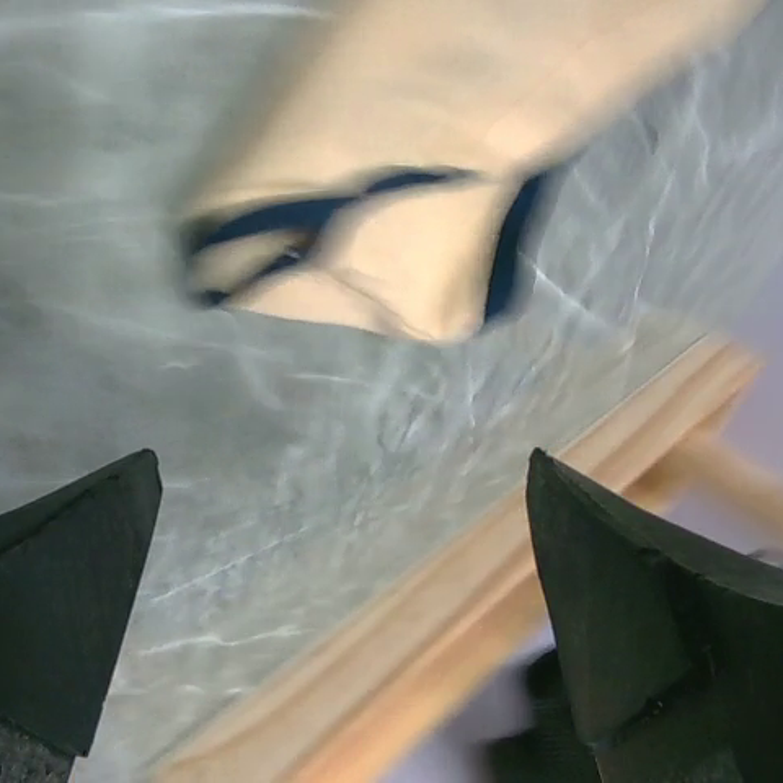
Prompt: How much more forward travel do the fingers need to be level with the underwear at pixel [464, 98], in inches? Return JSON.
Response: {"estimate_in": 4.7}

